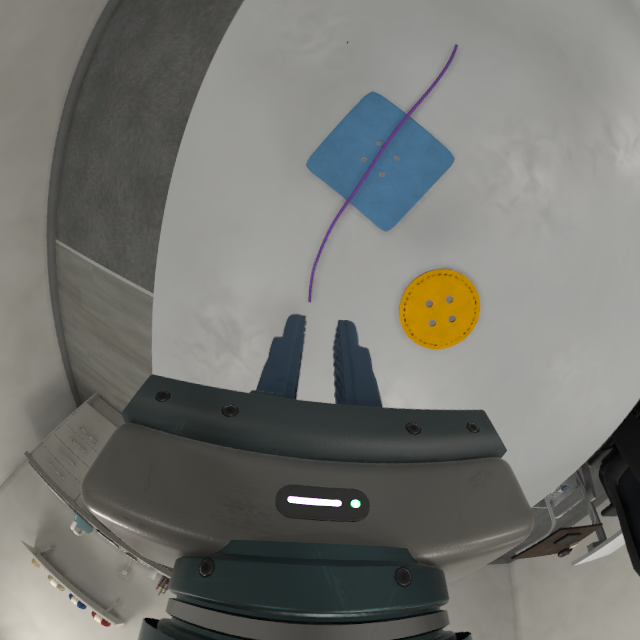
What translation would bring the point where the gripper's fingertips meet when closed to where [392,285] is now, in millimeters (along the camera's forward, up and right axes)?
(62, 36, 61)

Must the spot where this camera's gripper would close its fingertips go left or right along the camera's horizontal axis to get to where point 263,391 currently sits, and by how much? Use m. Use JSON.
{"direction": "left", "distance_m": 0.019}

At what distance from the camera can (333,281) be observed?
0.768 feet

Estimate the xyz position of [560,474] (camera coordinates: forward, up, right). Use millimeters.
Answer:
(279, -258, 402)

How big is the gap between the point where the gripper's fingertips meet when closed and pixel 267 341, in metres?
0.12

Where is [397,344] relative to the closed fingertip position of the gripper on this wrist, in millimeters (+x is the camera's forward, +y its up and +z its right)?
(82, -16, 71)

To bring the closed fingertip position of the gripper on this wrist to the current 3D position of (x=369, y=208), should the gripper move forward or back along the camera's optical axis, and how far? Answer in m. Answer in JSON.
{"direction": "forward", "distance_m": 0.039}

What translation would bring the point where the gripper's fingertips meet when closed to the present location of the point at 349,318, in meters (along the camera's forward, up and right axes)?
(0.081, 0.008, 0.026)

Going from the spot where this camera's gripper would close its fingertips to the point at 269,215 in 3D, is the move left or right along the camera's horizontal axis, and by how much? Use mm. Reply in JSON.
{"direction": "left", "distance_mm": 43}

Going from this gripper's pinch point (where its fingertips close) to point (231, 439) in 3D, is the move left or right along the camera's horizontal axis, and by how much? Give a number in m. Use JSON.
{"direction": "left", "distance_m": 0.021}

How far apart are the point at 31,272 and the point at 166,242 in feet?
6.67

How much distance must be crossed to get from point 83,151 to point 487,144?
1.90 m

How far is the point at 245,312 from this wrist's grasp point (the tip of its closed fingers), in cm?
12.5

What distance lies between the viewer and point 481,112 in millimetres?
150

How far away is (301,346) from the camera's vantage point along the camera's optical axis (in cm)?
13.0

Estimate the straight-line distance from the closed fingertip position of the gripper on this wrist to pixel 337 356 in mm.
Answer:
28

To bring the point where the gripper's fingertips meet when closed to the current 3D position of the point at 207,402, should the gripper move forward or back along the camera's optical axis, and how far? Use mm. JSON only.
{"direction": "back", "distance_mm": 95}

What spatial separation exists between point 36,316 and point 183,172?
7.341 ft

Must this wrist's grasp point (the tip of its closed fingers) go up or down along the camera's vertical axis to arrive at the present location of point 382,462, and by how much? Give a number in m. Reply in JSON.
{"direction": "down", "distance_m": 0.028}

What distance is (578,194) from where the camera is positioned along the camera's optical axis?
15.1 cm
